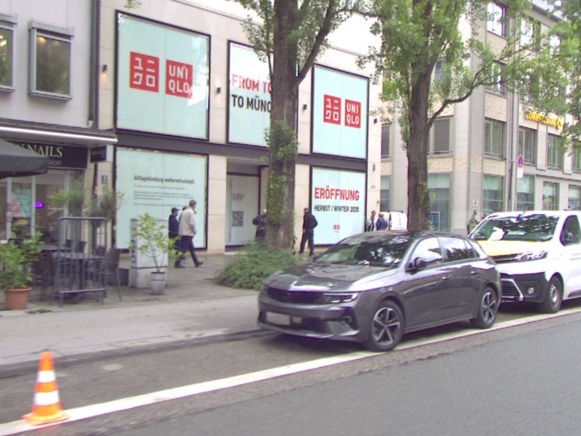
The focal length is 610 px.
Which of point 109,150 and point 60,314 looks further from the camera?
point 109,150

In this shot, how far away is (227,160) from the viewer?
862 inches

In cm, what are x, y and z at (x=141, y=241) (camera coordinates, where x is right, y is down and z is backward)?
(-303, 45, -1202)

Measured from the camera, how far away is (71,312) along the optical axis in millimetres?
8770

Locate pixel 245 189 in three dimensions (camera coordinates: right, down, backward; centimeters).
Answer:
(-191, -116, -2536)

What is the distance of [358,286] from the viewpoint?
23.9 feet

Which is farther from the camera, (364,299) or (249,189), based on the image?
(249,189)

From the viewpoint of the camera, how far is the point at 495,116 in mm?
36613

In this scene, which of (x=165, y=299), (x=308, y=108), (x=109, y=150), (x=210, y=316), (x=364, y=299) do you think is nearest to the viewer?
(x=364, y=299)

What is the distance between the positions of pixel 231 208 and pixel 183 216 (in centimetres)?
805

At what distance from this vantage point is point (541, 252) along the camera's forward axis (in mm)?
11424

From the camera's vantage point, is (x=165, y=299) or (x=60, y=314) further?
(x=165, y=299)

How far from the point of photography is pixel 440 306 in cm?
832

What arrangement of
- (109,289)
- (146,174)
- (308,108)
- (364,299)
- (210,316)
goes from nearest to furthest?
(364,299) → (210,316) → (109,289) → (146,174) → (308,108)

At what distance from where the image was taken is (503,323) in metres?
9.83

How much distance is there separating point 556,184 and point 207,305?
3917 cm

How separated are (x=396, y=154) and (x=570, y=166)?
14138mm

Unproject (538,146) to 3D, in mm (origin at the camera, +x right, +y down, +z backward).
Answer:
(15718, -4427, -41054)

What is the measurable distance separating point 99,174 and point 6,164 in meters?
8.22

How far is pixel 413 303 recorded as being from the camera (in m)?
7.85

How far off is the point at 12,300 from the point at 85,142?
9.20 m

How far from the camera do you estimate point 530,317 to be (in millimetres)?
10524

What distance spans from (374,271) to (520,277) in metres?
4.73
